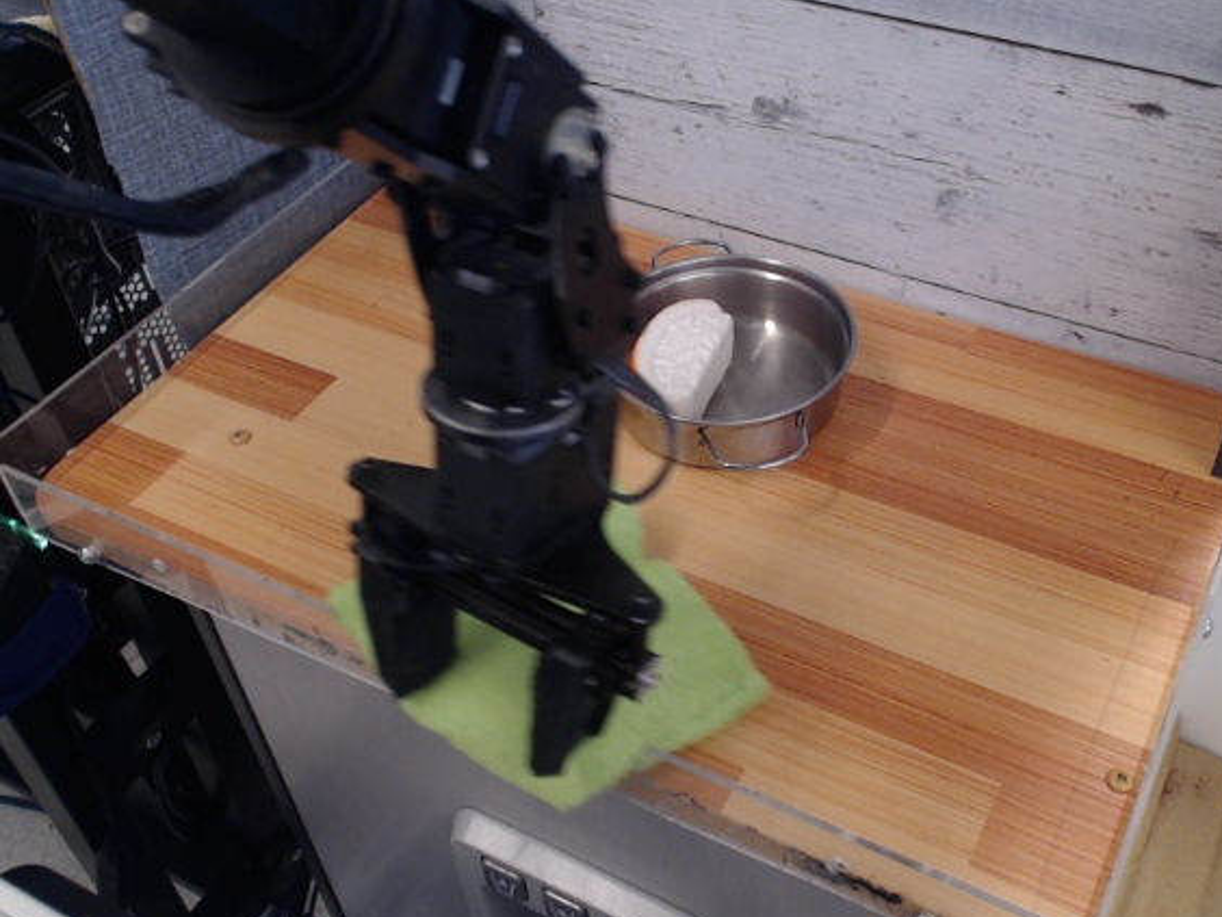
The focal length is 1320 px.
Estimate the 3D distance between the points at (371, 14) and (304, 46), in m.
0.012
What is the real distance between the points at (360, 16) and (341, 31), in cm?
0.4
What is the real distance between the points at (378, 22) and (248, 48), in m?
0.021
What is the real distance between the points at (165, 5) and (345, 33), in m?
0.026
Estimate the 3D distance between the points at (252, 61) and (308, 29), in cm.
1.3
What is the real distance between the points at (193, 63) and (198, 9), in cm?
2.4
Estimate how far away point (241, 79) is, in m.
0.209
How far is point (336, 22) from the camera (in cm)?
20.5
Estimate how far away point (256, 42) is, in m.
0.200
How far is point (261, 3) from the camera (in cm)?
19.1
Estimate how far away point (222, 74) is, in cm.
21.1
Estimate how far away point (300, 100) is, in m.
0.211
